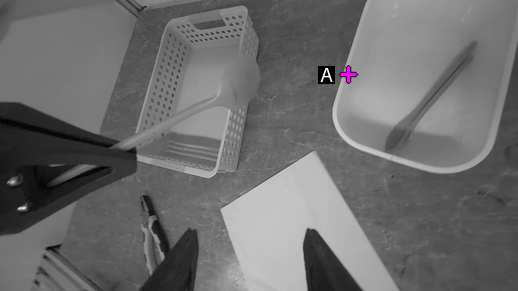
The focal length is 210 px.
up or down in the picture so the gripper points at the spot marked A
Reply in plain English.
Up from the camera's view.
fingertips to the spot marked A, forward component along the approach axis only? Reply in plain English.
Around 0.233 meters to go.
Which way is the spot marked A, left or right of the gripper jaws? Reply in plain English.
Right.
